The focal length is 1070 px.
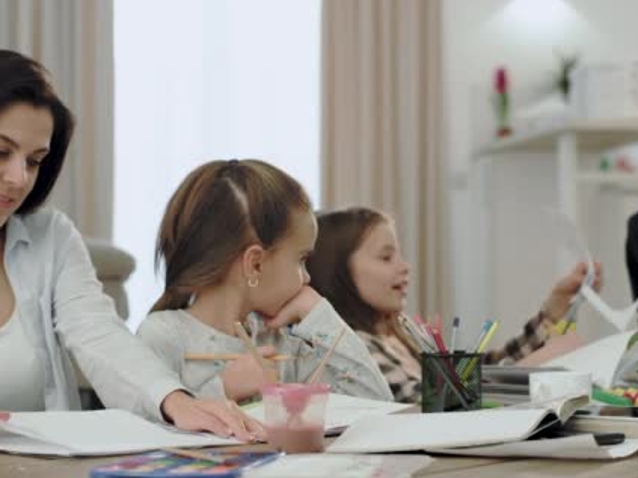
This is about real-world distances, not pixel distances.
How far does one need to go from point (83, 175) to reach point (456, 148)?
163cm

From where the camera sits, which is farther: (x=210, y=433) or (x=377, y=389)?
(x=377, y=389)

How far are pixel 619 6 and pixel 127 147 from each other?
233cm

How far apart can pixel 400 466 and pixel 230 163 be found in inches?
37.7

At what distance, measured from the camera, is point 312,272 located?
224 cm

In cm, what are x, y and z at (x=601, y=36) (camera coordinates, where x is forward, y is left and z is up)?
(483, -127, 91)

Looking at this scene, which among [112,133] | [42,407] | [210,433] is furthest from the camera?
[112,133]

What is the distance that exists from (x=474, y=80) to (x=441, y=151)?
1.31 feet

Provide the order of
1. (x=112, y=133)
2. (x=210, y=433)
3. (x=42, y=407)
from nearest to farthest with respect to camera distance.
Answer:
(x=210, y=433) → (x=42, y=407) → (x=112, y=133)

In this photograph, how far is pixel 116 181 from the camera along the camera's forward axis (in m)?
4.12

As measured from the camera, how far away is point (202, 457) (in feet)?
2.92

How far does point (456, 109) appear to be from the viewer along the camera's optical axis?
15.3ft

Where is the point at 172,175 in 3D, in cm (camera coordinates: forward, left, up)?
(418, 57, 25)

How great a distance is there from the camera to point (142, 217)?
4.15 metres

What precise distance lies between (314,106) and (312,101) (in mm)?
20

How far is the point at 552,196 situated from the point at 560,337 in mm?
2751

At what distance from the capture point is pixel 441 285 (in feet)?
14.9

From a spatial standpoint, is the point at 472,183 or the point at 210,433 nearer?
the point at 210,433

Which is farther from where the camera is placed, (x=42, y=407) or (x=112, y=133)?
(x=112, y=133)

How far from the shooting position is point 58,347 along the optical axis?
161cm

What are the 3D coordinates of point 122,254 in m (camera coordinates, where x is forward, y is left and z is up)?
(2.59, 0.47, -0.04)

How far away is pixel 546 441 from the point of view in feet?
3.15

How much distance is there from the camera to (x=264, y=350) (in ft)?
4.79
